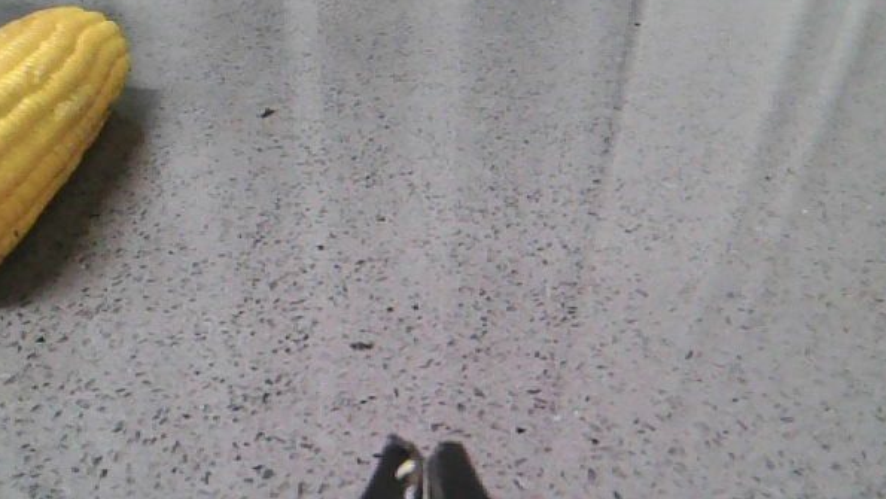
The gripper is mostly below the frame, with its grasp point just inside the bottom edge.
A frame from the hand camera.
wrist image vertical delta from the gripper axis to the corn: Up by 0.051 m.
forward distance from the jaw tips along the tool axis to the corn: 0.142 m.
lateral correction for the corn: Left.
